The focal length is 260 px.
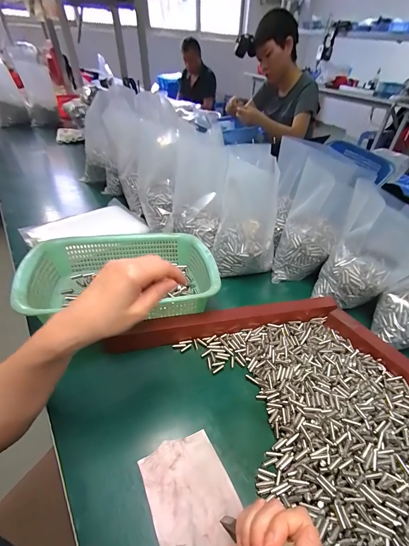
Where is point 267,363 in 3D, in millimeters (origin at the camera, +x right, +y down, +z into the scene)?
(98, 145, 370)

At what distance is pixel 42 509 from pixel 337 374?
512 millimetres

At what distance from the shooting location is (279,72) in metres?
1.37

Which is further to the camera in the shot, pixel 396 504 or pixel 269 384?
pixel 269 384

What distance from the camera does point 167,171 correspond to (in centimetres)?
69.8

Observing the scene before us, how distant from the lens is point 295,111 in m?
1.33

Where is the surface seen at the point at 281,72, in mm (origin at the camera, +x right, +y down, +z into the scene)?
(368, -865, 1377)

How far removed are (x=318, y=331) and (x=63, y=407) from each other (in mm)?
398

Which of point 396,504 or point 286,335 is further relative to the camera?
point 286,335

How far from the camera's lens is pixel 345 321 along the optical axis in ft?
1.38

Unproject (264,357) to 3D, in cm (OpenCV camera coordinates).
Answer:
(9.6, 13.8, 37.9)

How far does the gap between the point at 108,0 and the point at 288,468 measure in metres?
1.83

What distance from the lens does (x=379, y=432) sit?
26.8 centimetres

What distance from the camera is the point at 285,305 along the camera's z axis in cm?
44.5

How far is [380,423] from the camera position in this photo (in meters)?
0.27

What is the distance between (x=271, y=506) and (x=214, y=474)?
0.09 meters

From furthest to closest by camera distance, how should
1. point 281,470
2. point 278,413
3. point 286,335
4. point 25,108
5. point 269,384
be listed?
1. point 25,108
2. point 286,335
3. point 269,384
4. point 278,413
5. point 281,470

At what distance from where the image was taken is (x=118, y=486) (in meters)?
0.24

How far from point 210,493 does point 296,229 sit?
483mm

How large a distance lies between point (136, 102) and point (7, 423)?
904 millimetres

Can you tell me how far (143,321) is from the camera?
40.3 cm

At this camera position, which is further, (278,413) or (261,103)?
(261,103)

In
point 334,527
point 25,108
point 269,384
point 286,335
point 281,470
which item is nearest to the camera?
point 334,527
